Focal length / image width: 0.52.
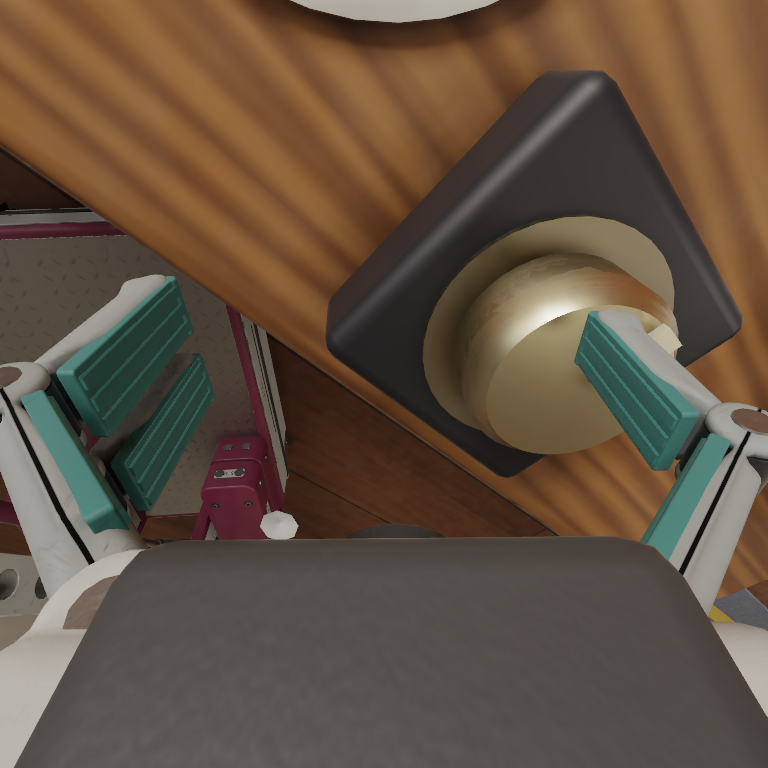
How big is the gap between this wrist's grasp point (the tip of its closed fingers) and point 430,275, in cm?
5.4

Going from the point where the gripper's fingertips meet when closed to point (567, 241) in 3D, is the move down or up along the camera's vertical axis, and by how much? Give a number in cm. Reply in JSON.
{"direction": "up", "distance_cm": 4.2}

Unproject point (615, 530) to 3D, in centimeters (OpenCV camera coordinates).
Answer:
(21.7, 13.8, 39.3)

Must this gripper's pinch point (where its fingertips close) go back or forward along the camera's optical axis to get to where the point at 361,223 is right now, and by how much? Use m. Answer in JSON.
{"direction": "forward", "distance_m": 0.080}

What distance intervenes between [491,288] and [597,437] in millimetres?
80

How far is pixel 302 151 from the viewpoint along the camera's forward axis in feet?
0.626

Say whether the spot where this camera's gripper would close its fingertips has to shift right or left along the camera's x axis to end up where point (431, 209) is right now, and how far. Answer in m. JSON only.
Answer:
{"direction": "right", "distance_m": 0.019}

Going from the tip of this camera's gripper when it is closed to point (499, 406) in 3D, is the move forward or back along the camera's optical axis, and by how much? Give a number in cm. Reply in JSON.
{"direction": "forward", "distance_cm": 3.6}

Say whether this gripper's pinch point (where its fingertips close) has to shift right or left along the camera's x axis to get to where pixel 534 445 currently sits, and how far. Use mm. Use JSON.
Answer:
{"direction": "right", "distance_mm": 64}

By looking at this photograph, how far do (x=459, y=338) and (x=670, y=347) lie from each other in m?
0.077

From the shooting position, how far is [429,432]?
303 millimetres

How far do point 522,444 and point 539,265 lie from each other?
7.5cm

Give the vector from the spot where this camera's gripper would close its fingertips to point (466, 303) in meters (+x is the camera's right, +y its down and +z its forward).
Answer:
(0.034, -0.020, 0.046)

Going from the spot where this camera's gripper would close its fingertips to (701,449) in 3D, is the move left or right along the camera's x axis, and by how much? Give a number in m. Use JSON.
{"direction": "right", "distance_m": 0.059}

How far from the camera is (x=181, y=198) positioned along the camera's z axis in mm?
199

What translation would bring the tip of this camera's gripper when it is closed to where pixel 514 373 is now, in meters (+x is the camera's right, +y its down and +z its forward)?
(0.048, 0.010, 0.026)

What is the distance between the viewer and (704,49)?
179 mm

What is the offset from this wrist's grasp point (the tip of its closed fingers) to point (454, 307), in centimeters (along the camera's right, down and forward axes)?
(2.9, -1.8, 4.7)

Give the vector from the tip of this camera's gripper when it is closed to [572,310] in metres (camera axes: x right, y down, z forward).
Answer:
(0.064, -0.011, 0.013)

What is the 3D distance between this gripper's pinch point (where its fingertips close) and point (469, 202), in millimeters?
69
